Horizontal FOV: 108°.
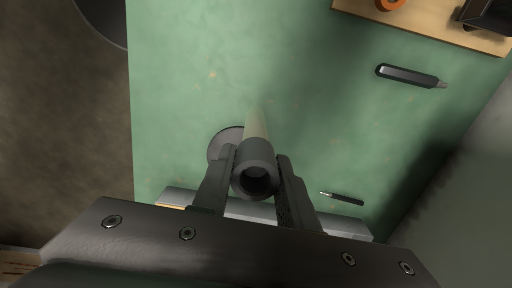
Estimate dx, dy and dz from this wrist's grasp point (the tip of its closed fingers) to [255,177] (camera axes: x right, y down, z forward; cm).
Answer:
(0.1, 1.3, -0.9)

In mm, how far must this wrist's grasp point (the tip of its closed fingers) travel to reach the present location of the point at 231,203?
257

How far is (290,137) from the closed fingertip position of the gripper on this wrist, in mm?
207

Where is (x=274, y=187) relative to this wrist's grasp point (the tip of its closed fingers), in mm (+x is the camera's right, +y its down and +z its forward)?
(13, 16, -30)

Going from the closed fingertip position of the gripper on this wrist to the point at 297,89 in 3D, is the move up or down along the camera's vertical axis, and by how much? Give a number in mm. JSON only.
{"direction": "up", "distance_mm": 103}

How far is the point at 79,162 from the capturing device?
4.196 ft

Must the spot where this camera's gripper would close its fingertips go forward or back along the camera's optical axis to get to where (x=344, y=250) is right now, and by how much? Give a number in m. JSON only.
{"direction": "back", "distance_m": 0.090}

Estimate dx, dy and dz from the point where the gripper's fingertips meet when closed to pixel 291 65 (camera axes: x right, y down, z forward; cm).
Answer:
(5.8, -13.7, 14.5)

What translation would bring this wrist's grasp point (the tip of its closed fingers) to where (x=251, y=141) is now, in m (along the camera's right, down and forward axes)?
(-0.002, -0.015, -0.012)

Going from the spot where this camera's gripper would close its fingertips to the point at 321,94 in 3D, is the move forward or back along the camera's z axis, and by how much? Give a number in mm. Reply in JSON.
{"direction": "forward", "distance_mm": 164}

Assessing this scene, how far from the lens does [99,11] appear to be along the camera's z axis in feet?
2.361

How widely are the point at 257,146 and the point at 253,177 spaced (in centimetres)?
2.6

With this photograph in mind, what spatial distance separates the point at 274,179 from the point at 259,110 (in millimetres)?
144

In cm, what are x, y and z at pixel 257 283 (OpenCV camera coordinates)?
(0.0, 3.5, 4.7)

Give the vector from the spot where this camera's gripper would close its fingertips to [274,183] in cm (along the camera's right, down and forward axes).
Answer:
(1.3, 1.3, -3.1)

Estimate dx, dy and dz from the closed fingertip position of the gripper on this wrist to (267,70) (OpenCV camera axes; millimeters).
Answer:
(20, -130, 148)

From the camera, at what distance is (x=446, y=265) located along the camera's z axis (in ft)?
1.100

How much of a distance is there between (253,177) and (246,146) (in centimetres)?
2.5

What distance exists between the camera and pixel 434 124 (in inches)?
13.32

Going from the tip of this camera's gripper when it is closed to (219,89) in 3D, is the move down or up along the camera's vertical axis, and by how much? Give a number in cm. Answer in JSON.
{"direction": "up", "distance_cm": 10.3}
